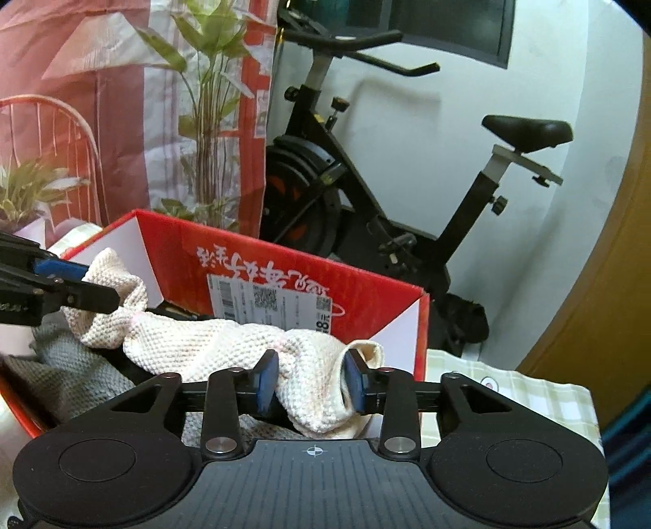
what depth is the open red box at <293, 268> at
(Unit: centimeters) It's 25.5cm away.
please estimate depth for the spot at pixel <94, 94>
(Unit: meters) It's 0.372m away.
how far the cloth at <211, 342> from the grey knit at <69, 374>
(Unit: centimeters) About 11.6cm apart.
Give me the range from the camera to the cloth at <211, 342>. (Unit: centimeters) Approximately 16.4cm.
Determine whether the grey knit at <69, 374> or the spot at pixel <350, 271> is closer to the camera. The grey knit at <69, 374> is in front.
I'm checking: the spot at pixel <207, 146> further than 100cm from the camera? No.
